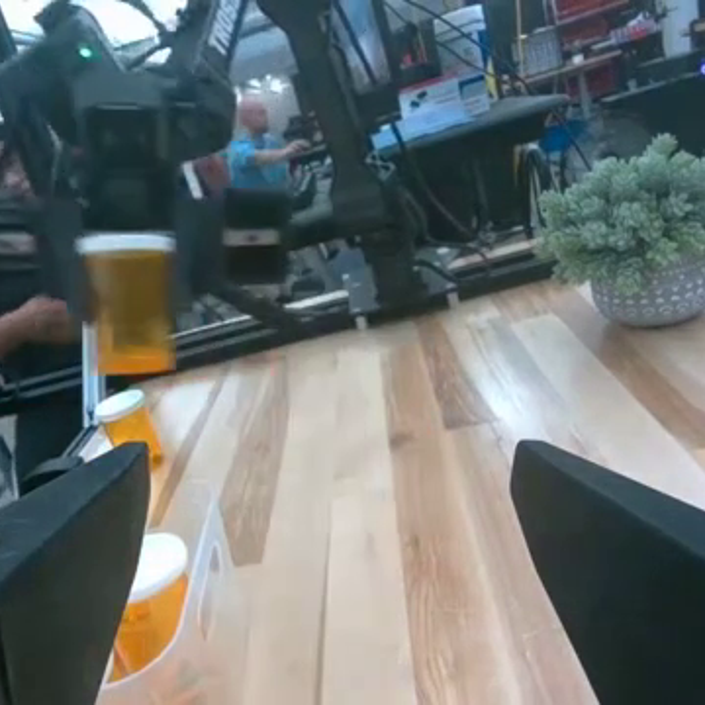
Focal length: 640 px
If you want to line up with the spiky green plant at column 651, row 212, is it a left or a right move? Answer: Relative to the end effector, the spiky green plant at column 651, row 212 falls on the right.
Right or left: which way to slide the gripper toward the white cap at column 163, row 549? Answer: Compared with the jaws, the white cap at column 163, row 549 is off to the left.
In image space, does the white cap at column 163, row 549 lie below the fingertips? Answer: Yes.
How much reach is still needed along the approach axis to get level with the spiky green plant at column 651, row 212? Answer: The along-axis distance from the fingertips to the spiky green plant at column 651, row 212 works out to 36.4 centimeters.
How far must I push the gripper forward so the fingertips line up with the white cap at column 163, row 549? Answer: The axial distance from the jaws to the white cap at column 163, row 549 is 16.4 centimeters.
